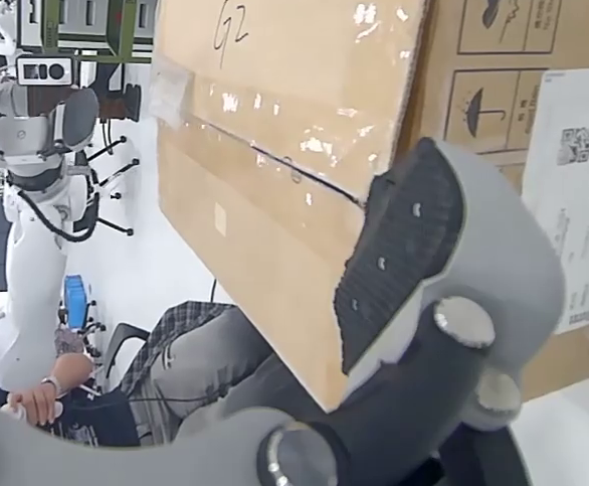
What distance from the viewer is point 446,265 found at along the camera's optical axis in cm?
8.1

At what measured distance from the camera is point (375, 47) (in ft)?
0.66

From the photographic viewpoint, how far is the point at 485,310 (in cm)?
8.1

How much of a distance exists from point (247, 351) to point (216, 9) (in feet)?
2.92

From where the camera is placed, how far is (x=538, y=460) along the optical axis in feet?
1.25

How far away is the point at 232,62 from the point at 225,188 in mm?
88

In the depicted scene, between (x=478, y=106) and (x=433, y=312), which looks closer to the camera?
(x=433, y=312)

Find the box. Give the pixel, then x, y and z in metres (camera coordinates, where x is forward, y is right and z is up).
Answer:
(320,100), at (0.235, 0.012, 0.066)

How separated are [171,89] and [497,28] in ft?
0.94

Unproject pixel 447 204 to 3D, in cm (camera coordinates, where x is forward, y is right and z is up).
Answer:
(8.7, 2.4, 0.6)

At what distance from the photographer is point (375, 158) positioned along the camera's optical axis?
8.36 inches

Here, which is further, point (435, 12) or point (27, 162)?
point (27, 162)

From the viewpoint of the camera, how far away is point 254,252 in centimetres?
32.1

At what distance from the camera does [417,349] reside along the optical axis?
0.08 metres

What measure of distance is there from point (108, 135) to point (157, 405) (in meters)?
2.94

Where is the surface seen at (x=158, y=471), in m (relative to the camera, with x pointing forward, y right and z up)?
(0.061, -0.016, -0.027)

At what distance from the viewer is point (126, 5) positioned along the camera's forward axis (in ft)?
5.15

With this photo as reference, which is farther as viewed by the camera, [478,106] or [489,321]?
[478,106]
